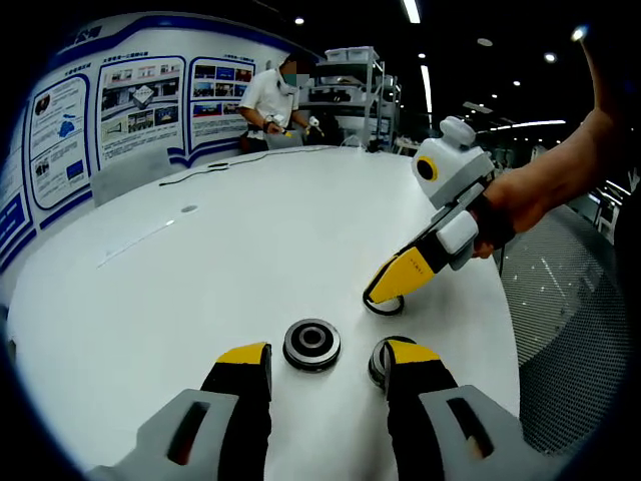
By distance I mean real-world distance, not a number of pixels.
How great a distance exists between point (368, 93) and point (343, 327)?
7.938ft

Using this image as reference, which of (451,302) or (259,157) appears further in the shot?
(259,157)

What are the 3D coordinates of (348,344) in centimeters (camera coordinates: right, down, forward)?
(2.0, 8.3, 16.5)

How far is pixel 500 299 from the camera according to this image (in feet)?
0.660

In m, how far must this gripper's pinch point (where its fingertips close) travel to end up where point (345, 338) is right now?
0.060

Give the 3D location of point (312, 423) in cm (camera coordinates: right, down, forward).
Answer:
(-0.8, 11.9, 10.5)

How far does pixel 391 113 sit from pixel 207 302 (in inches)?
145.16

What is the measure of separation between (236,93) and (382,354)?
2836 millimetres

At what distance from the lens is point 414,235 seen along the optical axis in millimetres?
336

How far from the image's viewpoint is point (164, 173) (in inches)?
30.21

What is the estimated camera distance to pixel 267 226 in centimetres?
33.9

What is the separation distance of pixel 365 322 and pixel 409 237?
19.5 centimetres

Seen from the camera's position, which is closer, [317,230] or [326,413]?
[326,413]

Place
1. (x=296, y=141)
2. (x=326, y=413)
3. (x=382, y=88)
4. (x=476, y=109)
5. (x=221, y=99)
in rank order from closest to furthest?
(x=326, y=413), (x=296, y=141), (x=221, y=99), (x=382, y=88), (x=476, y=109)

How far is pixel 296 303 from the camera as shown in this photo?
0.668 ft

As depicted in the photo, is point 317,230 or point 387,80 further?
point 387,80

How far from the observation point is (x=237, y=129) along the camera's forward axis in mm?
2191

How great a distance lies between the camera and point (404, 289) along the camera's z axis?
150mm

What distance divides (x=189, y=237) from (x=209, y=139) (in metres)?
2.269

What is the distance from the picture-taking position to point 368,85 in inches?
70.46

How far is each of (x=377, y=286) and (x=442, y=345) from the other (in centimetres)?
9.2

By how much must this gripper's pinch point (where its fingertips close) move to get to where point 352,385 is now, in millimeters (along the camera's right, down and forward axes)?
(17, 45, 17)

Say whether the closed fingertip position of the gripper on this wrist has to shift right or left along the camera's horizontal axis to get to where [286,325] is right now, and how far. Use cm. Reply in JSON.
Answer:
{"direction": "left", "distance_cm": 3.7}

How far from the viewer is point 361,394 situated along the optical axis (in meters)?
0.125

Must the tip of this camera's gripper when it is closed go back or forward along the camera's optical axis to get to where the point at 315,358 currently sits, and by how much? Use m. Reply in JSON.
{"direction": "forward", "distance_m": 0.019}

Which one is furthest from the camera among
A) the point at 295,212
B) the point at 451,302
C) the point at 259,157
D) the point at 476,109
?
the point at 476,109

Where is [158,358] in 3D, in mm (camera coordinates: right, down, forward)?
(-147, 100, 124)
